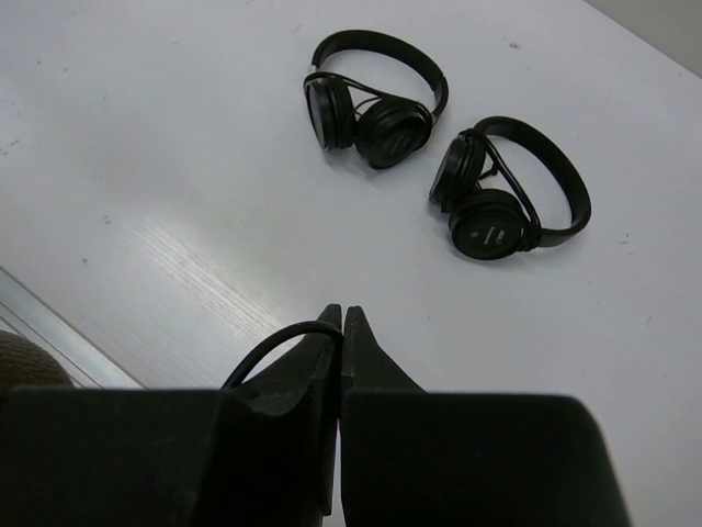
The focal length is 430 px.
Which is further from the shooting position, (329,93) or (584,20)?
(584,20)

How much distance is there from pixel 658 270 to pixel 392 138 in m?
0.322

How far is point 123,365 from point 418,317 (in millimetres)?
256

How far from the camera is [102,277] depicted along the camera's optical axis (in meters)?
0.370

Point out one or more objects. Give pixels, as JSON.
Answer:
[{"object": "black headset", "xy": [373, 104]}, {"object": "thin black cable", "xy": [270, 340]}]

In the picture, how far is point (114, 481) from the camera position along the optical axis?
3.0cm

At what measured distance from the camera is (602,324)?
0.428 metres

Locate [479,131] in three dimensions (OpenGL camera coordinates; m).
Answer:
(0.115, 0.125, -0.415)

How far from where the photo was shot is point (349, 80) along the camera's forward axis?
1.369 feet

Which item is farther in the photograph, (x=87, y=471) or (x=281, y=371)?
(x=281, y=371)

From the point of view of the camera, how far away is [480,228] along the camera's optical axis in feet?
1.283

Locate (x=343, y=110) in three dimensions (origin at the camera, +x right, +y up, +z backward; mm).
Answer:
(-15, 137, -393)

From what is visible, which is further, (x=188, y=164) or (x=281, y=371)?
(x=188, y=164)

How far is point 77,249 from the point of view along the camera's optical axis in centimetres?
37.4

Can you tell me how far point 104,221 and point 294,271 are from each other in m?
0.177

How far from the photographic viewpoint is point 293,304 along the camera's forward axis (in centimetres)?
38.8

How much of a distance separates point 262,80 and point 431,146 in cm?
19.5

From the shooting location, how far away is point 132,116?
42.2cm
